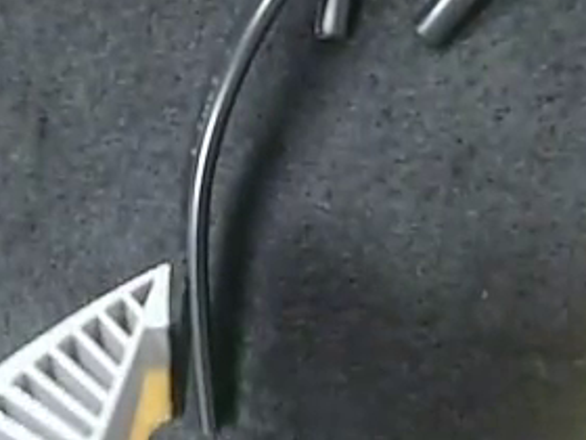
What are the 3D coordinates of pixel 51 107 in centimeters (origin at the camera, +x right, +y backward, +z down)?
(-3.8, -14.5, -1.7)

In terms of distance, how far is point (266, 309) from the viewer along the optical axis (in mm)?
138

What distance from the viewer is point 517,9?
0.432 ft

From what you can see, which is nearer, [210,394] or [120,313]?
[120,313]

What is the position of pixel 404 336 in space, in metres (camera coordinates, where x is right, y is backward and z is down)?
(0.015, -0.135, 0.016)

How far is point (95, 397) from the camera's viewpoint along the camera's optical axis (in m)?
0.10

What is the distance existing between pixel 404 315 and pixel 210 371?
0.096ft

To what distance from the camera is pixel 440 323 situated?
0.13 m

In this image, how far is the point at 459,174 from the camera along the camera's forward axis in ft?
0.44

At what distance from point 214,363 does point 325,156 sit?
3.4cm

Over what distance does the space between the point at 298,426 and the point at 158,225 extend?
1.39 inches

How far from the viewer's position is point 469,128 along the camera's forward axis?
0.436 feet

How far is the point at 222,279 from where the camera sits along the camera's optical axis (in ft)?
0.46

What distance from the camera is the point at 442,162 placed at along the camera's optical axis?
13.4 cm

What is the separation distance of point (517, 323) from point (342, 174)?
3.1cm

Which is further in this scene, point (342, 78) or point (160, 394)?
point (342, 78)

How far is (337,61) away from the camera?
0.447 ft

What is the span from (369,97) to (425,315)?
3.1cm

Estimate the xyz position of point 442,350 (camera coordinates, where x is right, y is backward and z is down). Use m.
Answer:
(0.020, -0.134, 0.018)
